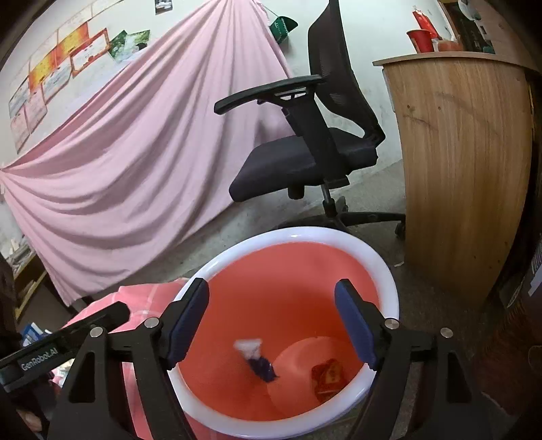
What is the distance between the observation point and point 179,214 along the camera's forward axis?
3.156 feet

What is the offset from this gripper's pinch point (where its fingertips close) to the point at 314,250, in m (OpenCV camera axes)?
(0.063, -0.002, 0.155)

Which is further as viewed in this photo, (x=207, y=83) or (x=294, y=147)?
(x=207, y=83)

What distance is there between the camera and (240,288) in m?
0.314

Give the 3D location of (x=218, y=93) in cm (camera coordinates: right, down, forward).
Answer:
(-23.6, -62.3, 81.5)

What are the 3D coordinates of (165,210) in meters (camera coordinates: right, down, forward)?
(-0.506, -0.079, 0.933)

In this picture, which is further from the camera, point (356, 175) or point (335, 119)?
point (356, 175)

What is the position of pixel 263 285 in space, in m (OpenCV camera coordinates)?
(-0.009, 0.095, 0.323)

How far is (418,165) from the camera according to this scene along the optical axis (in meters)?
0.437

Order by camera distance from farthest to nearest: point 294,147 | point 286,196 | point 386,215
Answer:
point 286,196 > point 386,215 > point 294,147

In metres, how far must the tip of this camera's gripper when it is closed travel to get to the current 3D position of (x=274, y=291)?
0.213

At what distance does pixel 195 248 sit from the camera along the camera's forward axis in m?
1.146

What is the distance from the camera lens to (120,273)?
92.8 cm

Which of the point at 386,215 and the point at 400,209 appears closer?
the point at 386,215

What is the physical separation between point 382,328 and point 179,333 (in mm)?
81

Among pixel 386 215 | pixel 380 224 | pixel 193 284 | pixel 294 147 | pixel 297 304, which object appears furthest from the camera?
pixel 380 224

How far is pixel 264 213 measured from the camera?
118.8 cm

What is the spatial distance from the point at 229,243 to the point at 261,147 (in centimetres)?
59.9

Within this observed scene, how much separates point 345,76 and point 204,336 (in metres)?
0.577

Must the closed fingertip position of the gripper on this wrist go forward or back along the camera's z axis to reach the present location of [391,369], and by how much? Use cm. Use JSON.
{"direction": "back", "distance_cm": 8.3}

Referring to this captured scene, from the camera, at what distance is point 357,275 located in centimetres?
22.9

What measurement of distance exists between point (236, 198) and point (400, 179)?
1.130m

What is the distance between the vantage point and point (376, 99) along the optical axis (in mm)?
1109

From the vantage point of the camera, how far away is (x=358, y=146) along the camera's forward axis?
462mm

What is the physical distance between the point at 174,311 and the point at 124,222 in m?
1.058

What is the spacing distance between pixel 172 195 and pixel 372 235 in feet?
3.157

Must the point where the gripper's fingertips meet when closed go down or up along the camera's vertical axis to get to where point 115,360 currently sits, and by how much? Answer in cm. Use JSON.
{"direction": "down", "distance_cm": 1.7}
